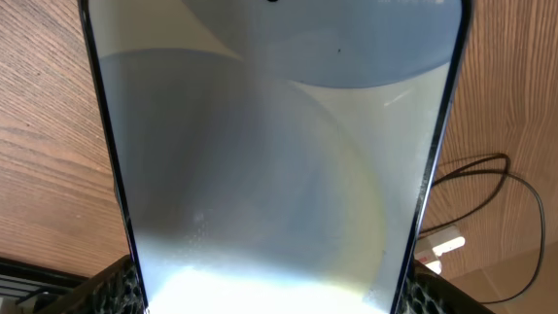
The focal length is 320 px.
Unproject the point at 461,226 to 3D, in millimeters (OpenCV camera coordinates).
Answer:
(337, 128, 581)

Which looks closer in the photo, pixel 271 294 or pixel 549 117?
pixel 271 294

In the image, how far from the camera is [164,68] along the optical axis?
0.065 metres

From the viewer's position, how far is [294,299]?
0.090 metres

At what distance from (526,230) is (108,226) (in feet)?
2.645

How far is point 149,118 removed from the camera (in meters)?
0.069

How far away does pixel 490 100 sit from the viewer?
330 mm

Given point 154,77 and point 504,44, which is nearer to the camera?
point 154,77

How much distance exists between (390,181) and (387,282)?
0.031 metres

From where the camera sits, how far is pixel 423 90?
0.215 ft

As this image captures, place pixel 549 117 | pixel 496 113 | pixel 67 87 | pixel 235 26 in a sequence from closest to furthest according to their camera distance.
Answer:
pixel 235 26
pixel 67 87
pixel 496 113
pixel 549 117

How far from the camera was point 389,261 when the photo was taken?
0.276ft

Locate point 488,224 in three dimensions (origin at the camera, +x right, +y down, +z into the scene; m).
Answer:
(0.402, 0.129, 0.602)

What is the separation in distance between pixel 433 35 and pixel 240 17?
3.7 centimetres

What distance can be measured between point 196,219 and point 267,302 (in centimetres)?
3.3

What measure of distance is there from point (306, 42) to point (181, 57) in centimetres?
2.6

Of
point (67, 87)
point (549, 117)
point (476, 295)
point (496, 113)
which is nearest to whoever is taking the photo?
point (67, 87)

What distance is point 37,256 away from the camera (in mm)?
372

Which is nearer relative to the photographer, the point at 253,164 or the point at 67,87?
the point at 253,164

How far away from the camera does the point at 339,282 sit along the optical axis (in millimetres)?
87

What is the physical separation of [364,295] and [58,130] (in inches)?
10.33

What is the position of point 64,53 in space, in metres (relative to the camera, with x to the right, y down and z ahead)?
(-0.141, -0.068, 0.205)

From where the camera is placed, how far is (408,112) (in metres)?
0.068
